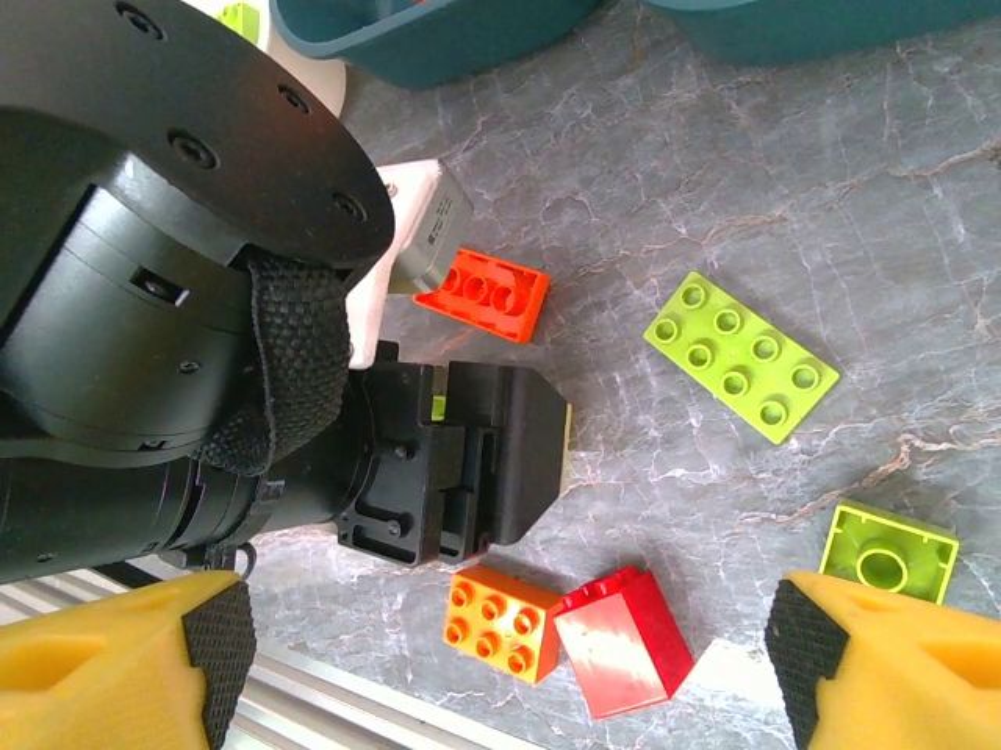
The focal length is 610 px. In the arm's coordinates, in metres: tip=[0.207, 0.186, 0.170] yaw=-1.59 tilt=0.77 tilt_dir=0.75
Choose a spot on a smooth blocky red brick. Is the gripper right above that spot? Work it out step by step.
Smooth blocky red brick: at (626, 638)
Going straight down, the gripper lands at: (747, 492)
Error right in the picture ≈ -0.034 m
Error up in the picture ≈ -0.050 m
Picture right, in the arm's axes = (cos(yaw), sin(yaw)) = (cos(-1.59), sin(-1.59)) = (-0.019, -1.000)
Picture up, in the arm's axes = (-sin(yaw), cos(yaw)) = (1.000, -0.019)
Move = error right × picture right + error up × picture up = -0.034 × (-0.019, -1.000) + (-0.050) × (1.000, -0.019) = (-0.049, 0.035) m
Target = tip + move = (0.207, 0.186) + (-0.049, 0.035) = (0.158, 0.221) m
Distance to move = √((-0.049)² + 0.035²) = 0.060 m
Lined up (within 0.02 m)? 0.060 ≥ 0.02, so no
